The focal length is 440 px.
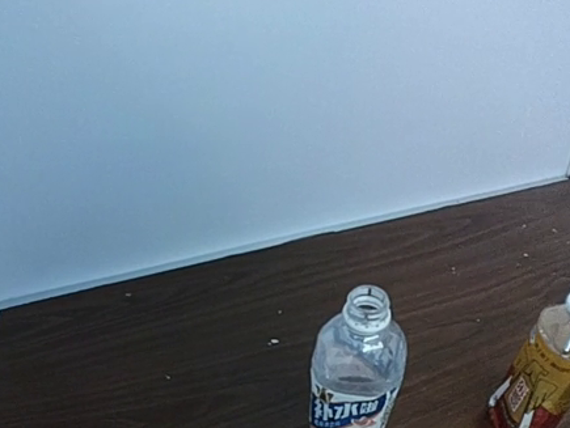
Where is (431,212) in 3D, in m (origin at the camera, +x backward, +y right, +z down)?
(-0.711, 0.245, -0.005)

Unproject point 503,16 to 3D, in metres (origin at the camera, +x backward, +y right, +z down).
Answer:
(-0.618, 0.359, -0.328)

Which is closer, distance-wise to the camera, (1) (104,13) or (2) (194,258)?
(1) (104,13)

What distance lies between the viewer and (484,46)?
63.4cm

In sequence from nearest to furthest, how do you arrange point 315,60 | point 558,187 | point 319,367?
point 319,367, point 315,60, point 558,187

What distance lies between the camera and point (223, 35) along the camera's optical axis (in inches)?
19.89

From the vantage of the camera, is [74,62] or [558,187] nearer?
[74,62]

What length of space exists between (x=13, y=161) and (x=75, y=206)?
10.4 cm

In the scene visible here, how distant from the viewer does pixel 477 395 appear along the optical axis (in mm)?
411

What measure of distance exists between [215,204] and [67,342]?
274 mm

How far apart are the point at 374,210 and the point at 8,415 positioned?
23.82 inches

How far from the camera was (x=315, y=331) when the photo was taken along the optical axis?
0.500 m

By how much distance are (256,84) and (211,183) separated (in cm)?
14.8

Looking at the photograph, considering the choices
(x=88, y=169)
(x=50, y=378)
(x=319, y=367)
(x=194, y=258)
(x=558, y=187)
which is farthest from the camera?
(x=558, y=187)

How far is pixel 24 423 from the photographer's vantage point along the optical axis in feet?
1.245

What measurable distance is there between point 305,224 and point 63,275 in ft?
1.227

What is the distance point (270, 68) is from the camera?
545 mm

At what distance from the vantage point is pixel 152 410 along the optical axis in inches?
16.04

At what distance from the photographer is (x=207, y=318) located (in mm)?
521

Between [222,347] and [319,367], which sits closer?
[319,367]

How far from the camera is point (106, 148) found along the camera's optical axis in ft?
1.709

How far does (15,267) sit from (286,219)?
0.410m

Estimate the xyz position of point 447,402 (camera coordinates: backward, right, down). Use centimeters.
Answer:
(-40.7, 17.2, 19.1)
